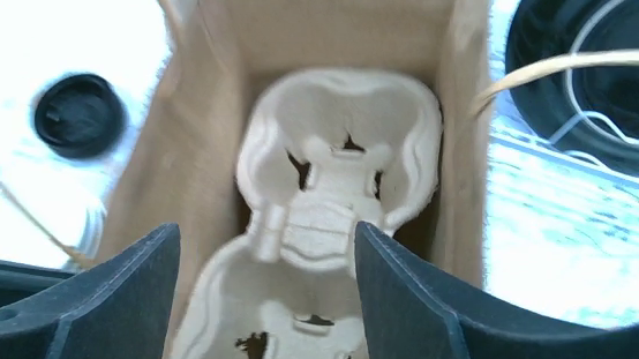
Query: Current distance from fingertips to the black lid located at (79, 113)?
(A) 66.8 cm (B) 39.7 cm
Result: B
